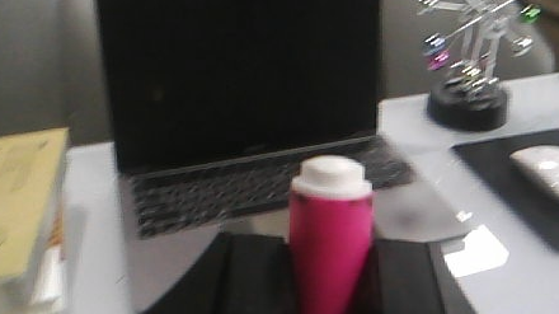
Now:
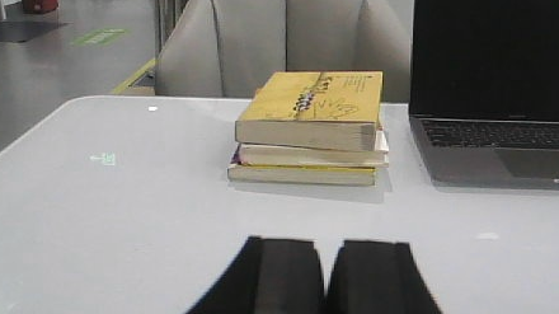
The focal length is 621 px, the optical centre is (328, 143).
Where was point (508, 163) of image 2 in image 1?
hidden
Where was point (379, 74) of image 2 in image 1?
[60, 134]
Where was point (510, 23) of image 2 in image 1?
[225, 41]
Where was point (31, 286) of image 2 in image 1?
out of view
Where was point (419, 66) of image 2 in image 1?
[117, 112]
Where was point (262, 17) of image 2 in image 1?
out of view
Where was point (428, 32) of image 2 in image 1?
[120, 67]
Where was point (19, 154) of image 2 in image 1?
out of view
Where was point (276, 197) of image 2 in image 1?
out of view
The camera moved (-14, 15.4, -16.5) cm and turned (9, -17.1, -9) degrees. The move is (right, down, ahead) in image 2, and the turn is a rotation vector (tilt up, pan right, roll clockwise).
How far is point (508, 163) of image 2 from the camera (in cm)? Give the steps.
In image 1: hidden, so can't triangulate
Depth by eye ≈ 69.2 cm
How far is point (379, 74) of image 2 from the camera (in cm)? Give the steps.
In image 1: (60, 134)
Lens distortion: small
With the camera's turn undone = (60, 134) rotated by (-9, 17.1, 9) degrees = (256, 204)
Disparity in y = 204 − 74 = 130 px
Pixels from centre = 204 − 143 = 61 px
Depth = (focal length × move down − pixels from centre × move ahead) / disparity = (621 × 15.4 − 61 × (-16.5)) / 130 = (9563.4 − (-1006.5)) / 130 = 10569.9 / 130 = 81.3 cm
